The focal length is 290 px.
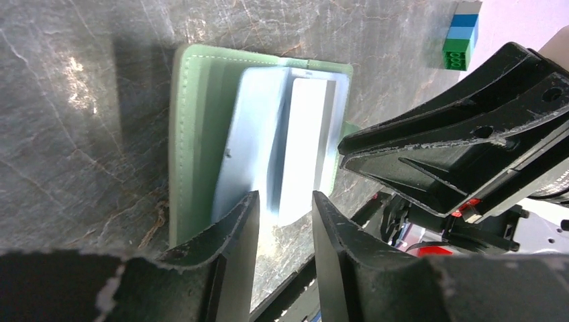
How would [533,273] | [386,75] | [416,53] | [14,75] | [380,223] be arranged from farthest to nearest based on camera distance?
1. [380,223]
2. [416,53]
3. [386,75]
4. [14,75]
5. [533,273]

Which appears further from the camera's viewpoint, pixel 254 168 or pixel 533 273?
pixel 254 168

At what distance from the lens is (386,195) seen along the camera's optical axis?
1.279 feet

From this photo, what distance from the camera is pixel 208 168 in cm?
13.3

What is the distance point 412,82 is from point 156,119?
0.323m

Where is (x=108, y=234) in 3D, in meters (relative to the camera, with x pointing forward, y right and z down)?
(0.107, -0.067, 0.027)

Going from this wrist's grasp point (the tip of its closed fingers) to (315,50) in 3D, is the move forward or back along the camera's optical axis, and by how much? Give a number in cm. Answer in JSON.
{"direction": "forward", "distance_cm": 2.9}

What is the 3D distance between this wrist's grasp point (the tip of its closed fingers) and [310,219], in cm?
9.3

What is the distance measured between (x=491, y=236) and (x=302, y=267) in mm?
292

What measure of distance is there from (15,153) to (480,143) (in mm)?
197

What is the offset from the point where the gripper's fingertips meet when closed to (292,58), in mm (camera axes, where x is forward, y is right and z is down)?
(11, 4, -76)

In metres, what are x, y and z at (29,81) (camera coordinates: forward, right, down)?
(0.078, -0.071, -0.022)

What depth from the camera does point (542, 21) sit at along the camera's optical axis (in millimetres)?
521

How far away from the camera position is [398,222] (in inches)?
17.20

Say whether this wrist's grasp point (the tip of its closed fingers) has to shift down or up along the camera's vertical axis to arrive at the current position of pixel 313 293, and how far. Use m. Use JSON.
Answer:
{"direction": "down", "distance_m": 0.110}

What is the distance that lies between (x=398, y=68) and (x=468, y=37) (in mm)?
197

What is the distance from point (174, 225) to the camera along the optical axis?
0.404 ft

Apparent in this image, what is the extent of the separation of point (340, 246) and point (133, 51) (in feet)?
0.300

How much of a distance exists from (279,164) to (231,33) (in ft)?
0.239

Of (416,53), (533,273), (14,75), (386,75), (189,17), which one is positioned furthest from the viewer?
(416,53)

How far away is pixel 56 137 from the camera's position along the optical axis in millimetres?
87

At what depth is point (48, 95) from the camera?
0.083 meters

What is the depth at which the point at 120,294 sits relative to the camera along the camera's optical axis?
0.032m

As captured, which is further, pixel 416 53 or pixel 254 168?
pixel 416 53

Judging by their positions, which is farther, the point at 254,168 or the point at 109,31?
the point at 254,168

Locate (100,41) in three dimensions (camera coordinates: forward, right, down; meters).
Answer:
(0.089, -0.058, -0.037)

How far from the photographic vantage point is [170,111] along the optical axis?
111 millimetres
